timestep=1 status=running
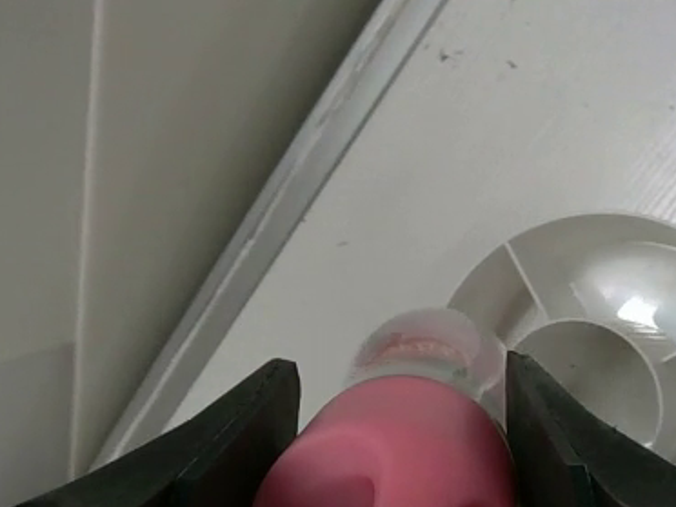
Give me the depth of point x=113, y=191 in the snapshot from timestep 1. It's roughly 17.5 in from the lens.
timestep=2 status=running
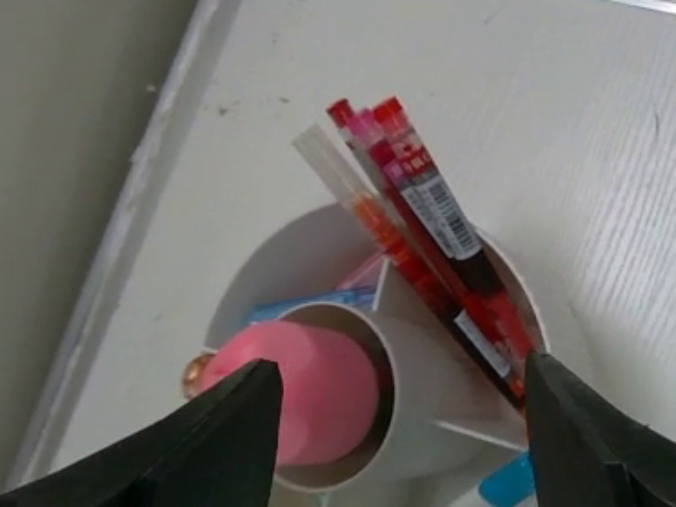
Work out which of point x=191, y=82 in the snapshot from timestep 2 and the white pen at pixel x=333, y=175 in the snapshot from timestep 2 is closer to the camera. The white pen at pixel x=333, y=175 in the snapshot from timestep 2 is nearer the lens.
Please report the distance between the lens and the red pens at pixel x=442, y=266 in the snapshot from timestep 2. Roughly 9.5 in.
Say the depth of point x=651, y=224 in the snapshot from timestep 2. Looks like 11.8 in.
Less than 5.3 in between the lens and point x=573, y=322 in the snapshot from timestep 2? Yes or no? No.
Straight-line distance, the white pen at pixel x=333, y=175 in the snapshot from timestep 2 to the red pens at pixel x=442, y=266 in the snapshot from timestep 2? Roughly 1.9 in in a straight line.
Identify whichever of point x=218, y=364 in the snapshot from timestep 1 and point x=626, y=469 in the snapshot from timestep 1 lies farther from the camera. My answer is point x=218, y=364 in the snapshot from timestep 1.
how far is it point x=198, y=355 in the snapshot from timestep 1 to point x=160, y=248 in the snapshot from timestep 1 They're about 3.2 in apart.
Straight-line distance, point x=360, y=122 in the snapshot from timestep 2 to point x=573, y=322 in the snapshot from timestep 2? 4.8 in or so.
